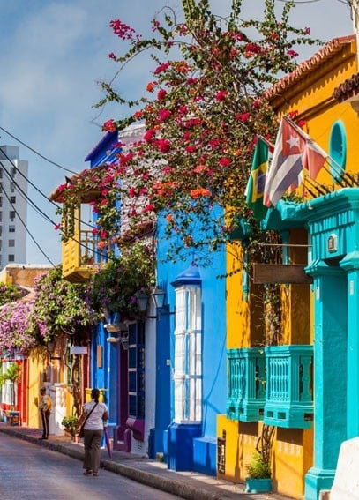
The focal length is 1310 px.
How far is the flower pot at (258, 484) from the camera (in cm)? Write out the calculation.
Edge pixels: (245, 485), (271, 486)
True size ≈ 37.3 cm
Apparent size = √((271 − 245)² + (486 − 485)²) = 26 px
Depth = focal length × true size / apparent size = 1310 × 37.3 / 26 = 1879.3 cm
